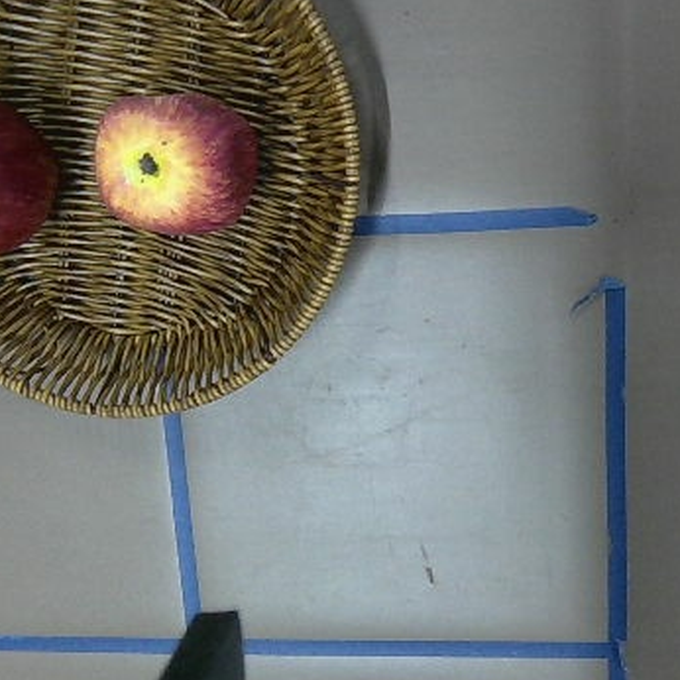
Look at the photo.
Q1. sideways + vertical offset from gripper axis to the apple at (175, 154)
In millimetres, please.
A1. It's 130 millimetres left and 67 millimetres up in the gripper's frame.

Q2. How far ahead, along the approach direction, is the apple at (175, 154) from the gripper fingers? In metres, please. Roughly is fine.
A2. The apple at (175, 154) is 0.25 metres ahead.

